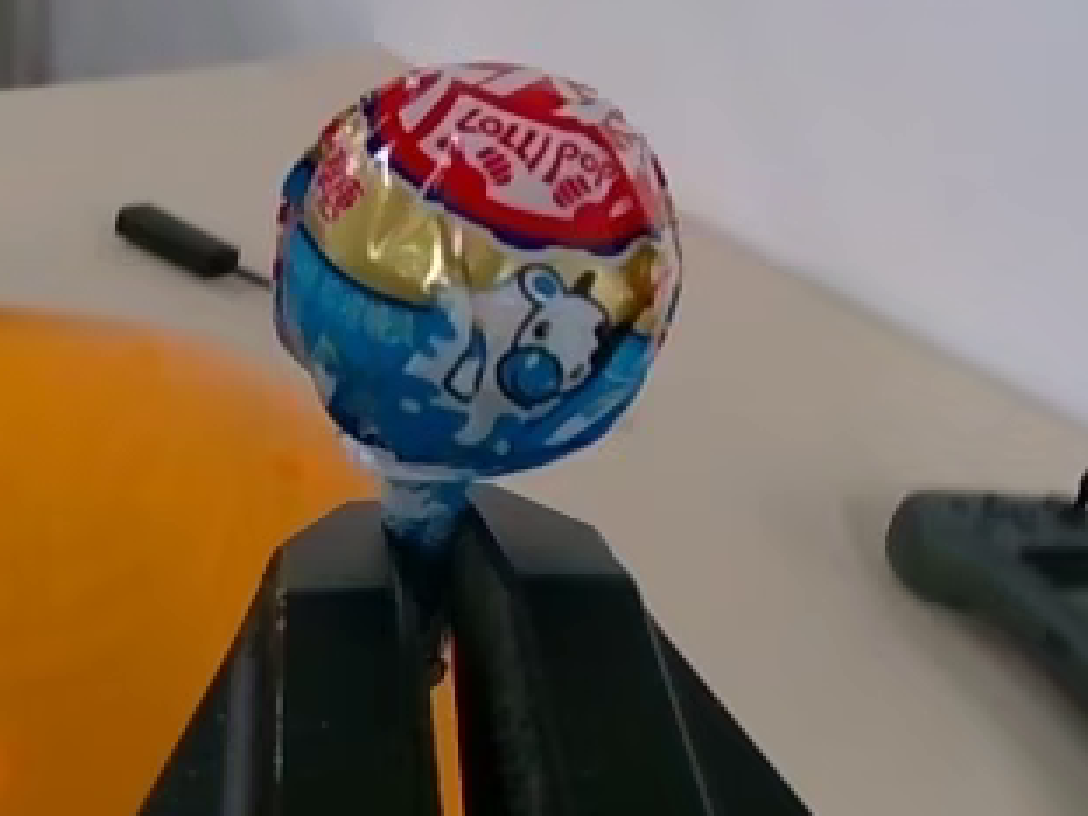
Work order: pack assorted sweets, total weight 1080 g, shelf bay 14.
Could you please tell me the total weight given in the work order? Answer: 1080 g
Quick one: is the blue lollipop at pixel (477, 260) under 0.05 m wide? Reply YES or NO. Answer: YES
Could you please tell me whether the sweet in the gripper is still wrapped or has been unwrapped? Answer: It is still wrapped.
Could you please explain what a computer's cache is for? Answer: A cache keeps frequently used data close at hand so that the computer can get to it more quickly.
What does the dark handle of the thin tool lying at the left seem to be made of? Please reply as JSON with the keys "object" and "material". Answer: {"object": "tool handle", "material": "plastic"}
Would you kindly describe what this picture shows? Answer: A black gripper holds a lollipop in a colourful wrapper with a cartoon cow on it, above a pale surface with a thin dark-handled tool, a large orange object and a dark grey object around it.
